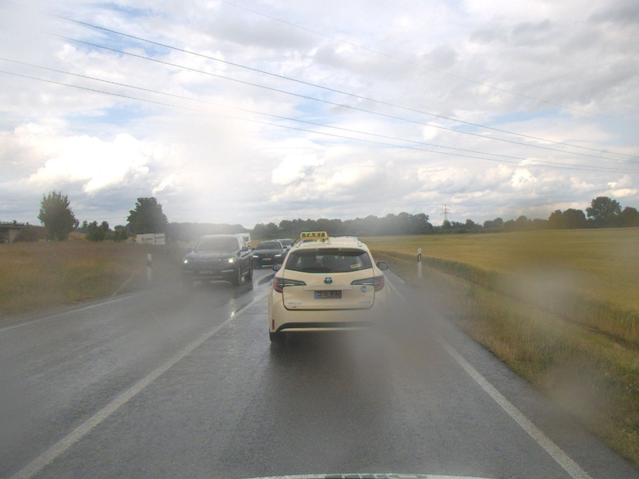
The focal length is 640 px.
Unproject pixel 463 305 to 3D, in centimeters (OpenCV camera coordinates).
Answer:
(292, 127, 1299)

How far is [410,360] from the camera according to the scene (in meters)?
8.01

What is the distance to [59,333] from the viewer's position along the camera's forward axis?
35.2ft

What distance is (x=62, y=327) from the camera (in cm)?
1133

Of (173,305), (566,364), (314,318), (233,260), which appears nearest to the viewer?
(566,364)

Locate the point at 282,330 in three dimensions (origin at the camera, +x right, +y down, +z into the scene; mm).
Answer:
(-492, 1156, 8593)

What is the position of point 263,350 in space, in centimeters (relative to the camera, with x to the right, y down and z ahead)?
(-75, 143, 872)

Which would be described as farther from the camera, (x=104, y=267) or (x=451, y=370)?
(x=104, y=267)

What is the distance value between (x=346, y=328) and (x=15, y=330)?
20.8ft

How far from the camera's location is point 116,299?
16.8 meters

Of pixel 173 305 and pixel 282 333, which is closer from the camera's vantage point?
pixel 282 333

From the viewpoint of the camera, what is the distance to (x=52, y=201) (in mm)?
65515

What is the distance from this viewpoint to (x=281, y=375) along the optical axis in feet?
27.8

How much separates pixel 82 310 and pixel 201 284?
8179 millimetres

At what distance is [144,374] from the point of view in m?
7.37

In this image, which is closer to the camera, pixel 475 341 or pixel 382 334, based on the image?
pixel 382 334

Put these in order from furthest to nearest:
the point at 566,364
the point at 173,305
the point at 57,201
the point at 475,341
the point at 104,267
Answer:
the point at 57,201, the point at 104,267, the point at 173,305, the point at 475,341, the point at 566,364

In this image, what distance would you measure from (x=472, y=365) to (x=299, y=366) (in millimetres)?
2148

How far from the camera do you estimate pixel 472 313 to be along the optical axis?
38.4ft

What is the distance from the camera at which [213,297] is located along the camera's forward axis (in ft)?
56.4

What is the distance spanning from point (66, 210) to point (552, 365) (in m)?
65.1

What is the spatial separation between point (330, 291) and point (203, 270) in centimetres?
1338

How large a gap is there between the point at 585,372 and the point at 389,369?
2.19 m
